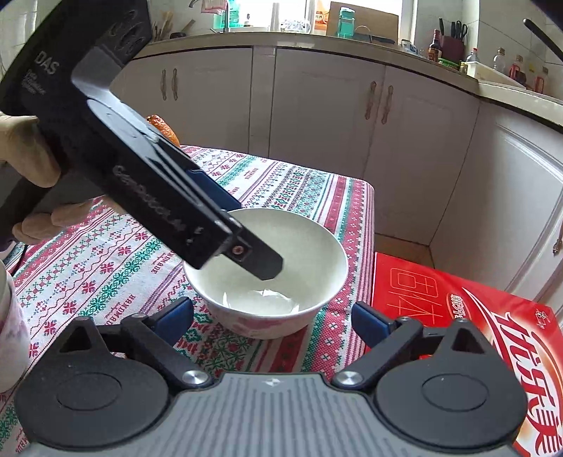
> Report the depth value at the point at (391, 407).
1.7 in.
> Give the 3D distance separating the point at (299, 84) and the point at (479, 287).
32.7 in.
> Is it the case that the point at (174, 362) is closer to the camera than the point at (334, 229)?
Yep.
